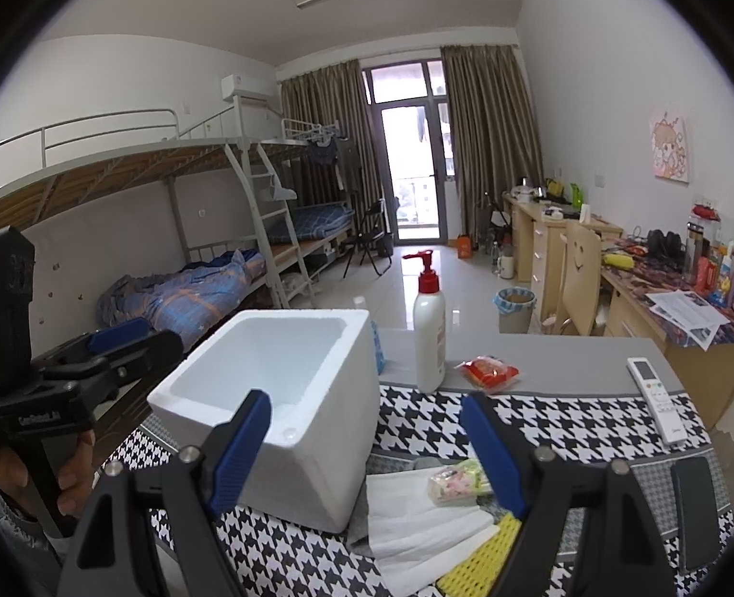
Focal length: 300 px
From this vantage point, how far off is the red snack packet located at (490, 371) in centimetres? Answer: 38.9 centimeters
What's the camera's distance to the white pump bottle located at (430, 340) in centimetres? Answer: 36.8 centimeters
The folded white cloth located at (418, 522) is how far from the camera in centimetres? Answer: 20.9 centimeters
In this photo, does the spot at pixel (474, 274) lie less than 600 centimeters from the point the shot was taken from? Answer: Yes
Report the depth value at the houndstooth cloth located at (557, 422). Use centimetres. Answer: 30.2 centimeters
